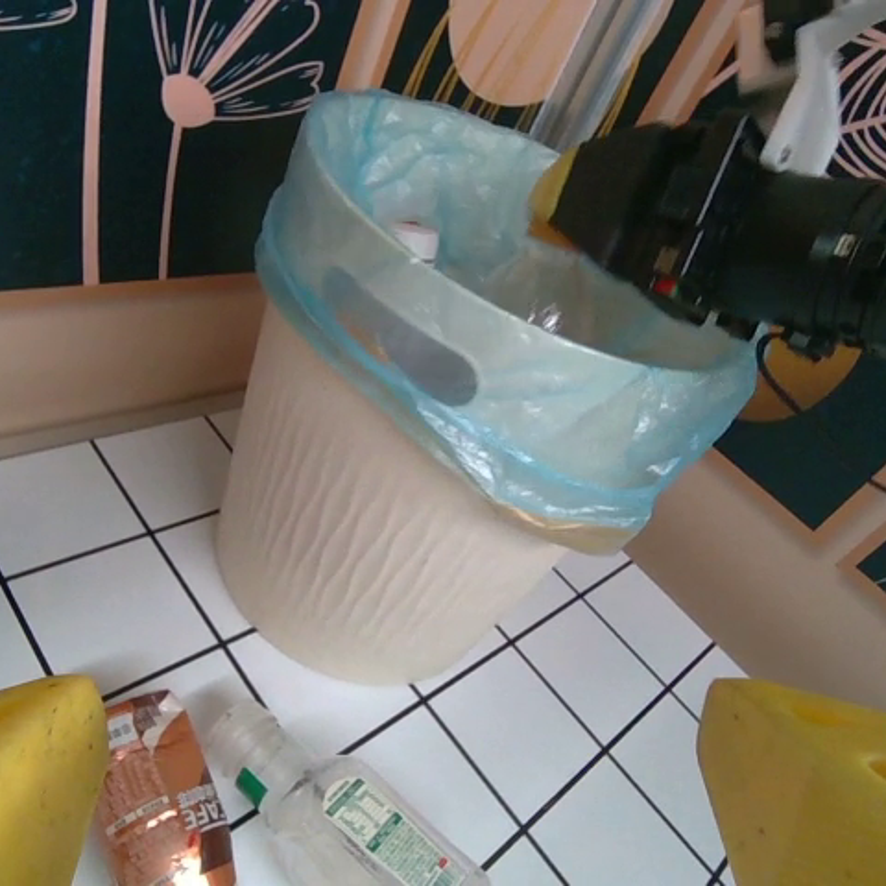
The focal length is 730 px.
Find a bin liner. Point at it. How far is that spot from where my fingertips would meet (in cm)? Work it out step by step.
Where the fingertips would meet: at (402, 713), depth ≈ 9.4 cm
Bin liner: at (569, 432), depth ≈ 31.9 cm
Ahead = object depth - fingertip depth = 31.9 - 9.4 = 22.5 cm
Right of the fingertips ≈ 7.6 cm
Down from the fingertips ≈ -4.0 cm
Total distance = √(ahead² + right² + down²) = √(22.5² + 7.6² + (-4.0)²) = 24.1 cm
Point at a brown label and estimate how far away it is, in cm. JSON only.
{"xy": [163, 820], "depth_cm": 33.5}
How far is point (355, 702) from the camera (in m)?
0.48
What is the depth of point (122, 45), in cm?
41.5
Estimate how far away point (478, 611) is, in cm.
44.4
